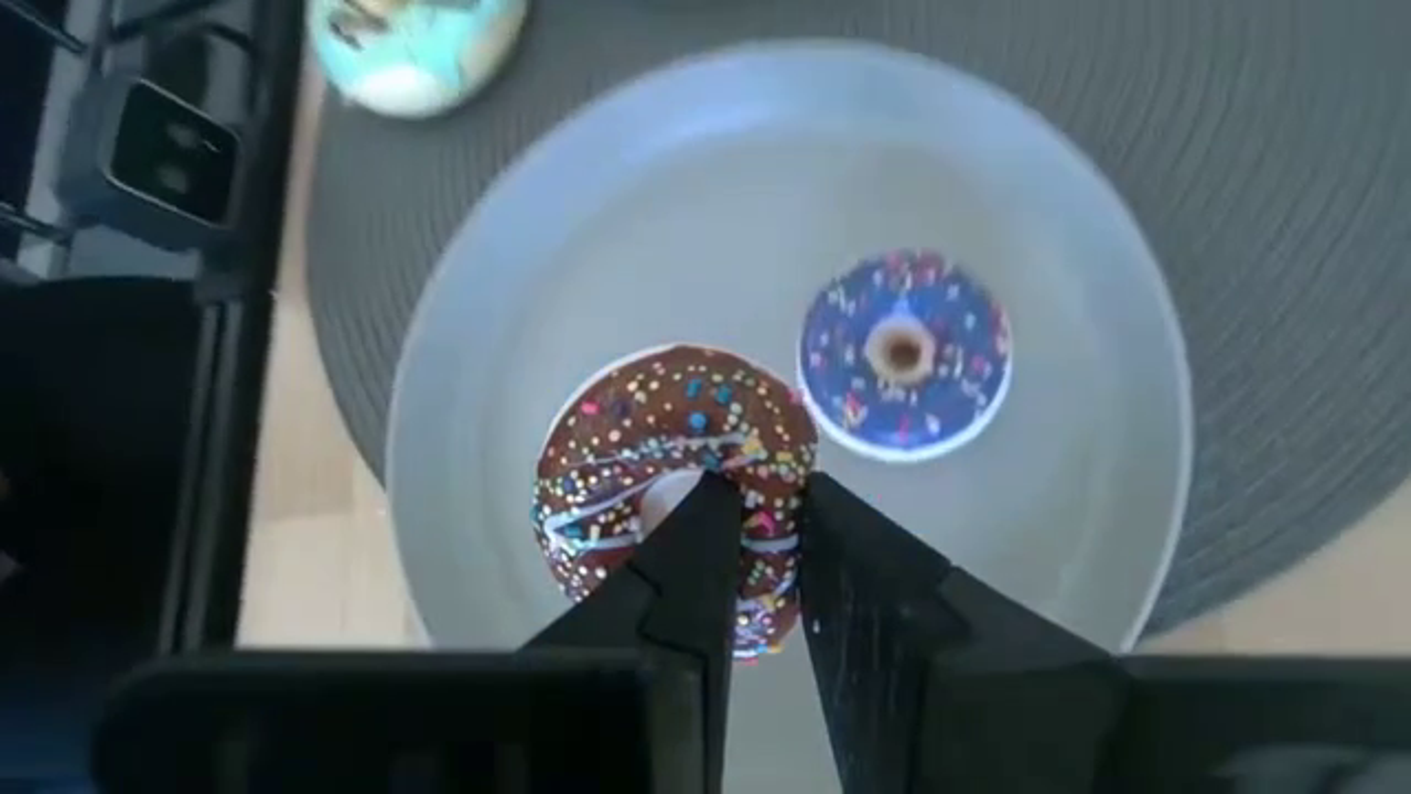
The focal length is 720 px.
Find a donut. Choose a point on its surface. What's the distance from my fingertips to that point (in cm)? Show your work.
Where the fingertips would meet: at (775, 522), depth ≈ 10.9 cm
Donut: at (905, 340), depth ≈ 16.5 cm
Forward = object depth − fingertip depth = 16.5 − 10.9 = 5.6 cm
Right of the fingertips ≈ 3.5 cm
Down from the fingertips ≈ -3.2 cm
Distance = √(forward² + right² + down²) = √(5.6² + 3.5² + (-3.2)²) = 7.3 cm
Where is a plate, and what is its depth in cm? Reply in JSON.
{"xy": [781, 157], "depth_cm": 20.4}
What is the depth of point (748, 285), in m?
0.200
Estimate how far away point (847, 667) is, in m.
0.080
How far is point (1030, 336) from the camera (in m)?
0.168
